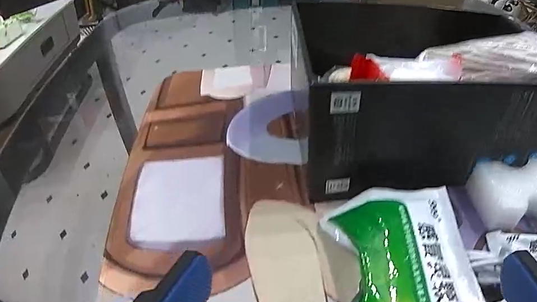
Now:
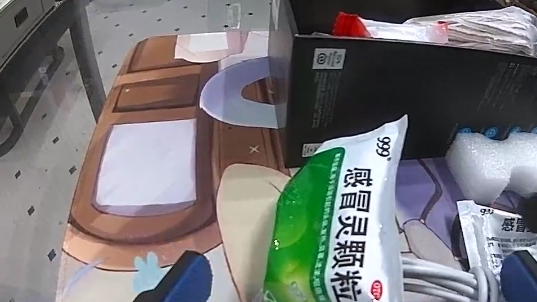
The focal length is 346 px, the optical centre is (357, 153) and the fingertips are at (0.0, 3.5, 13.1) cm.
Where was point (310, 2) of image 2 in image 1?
[326, 41]
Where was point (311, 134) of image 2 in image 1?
[333, 171]
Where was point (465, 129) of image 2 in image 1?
[483, 158]
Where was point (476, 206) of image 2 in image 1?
[502, 235]
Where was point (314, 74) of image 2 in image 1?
[331, 118]
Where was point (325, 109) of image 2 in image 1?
[345, 148]
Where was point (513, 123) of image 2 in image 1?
[532, 148]
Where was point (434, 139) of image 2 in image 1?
[454, 168]
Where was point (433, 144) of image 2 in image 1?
[454, 173]
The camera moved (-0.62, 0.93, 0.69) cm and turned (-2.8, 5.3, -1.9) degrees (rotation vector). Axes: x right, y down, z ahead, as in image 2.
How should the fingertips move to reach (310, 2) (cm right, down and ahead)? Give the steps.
In image 1: (326, 41)
Lens distortion: too large to triangulate
Depth by eye ≈ 22.7 cm
Right of the camera ≈ -3.3 cm
Down from the camera ≈ -10.7 cm
From the fingertips = (right, down, depth) − fingertips = (-3.3, -10.7, 22.7) − (0.0, 3.5, 13.1) = (-3.3, -14.2, 9.6) cm
Would the fingertips close on that exact spot? no
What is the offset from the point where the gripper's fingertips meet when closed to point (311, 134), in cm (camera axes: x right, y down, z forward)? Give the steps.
In image 1: (333, 171)
Lens distortion: small
Without the rotation = (333, 171) rotated by (2.8, -5.3, 1.9) degrees = (300, 153)
Shift in y = 153 − 134 = 19 px
Pixels from centre = 153 − 153 = 0 px
Depth = (focal length × move down − pixels from centre × move ahead) / shift = (346 × 0.93 − 0 × 0.69) / 19 = (321.78 − 0) / 19 = 321.78 / 19 = 16.9 cm
Right of the camera = (x − centre x) × depth / focal length = (311 − 357) × 16.9 / 346 = -2.2 cm
Down from the camera = (y − centre y) × depth / focal length = (134 − 153) × 16.9 / 346 = -0.9 cm
From the fingertips = (right, down, depth) − fingertips = (-2.2, -0.9, 16.9) − (0.0, 3.5, 13.1) = (-2.2, -4.4, 3.8) cm
Would the fingertips close on that exact spot? no
